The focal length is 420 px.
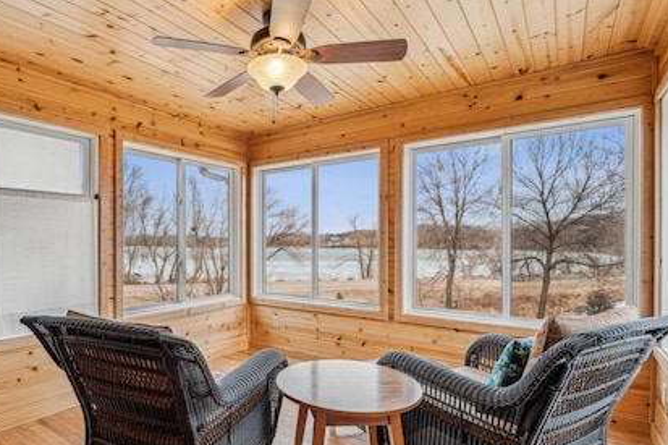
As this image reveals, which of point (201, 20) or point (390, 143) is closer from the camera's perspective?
point (201, 20)

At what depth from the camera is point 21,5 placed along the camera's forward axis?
199cm

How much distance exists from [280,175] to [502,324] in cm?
261

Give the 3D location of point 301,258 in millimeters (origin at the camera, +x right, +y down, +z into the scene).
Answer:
(-387, 393, 4618)

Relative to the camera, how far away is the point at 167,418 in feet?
5.11

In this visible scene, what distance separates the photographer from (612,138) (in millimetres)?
3395

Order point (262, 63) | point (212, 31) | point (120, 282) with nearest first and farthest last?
point (262, 63) → point (212, 31) → point (120, 282)

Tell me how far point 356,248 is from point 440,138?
1.27 metres

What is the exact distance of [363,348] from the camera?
4.05 meters

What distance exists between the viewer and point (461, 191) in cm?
385

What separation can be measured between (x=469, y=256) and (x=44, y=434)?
3.45 meters

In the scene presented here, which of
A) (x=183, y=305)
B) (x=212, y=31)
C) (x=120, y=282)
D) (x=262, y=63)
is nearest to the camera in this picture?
(x=262, y=63)

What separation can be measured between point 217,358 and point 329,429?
1.82m

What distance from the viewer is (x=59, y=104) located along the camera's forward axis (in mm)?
2858

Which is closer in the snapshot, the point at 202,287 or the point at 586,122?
the point at 586,122

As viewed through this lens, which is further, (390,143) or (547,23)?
(390,143)

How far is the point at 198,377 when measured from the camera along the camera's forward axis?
61.8 inches

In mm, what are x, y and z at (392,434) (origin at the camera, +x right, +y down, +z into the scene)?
(216, 845, 1721)

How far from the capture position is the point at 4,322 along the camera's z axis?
2486mm

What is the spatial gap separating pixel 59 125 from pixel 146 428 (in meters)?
2.37

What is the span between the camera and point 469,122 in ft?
12.1

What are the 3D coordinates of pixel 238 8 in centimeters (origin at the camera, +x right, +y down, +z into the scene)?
(-51, -111, 219)

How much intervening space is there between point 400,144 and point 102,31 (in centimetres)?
254
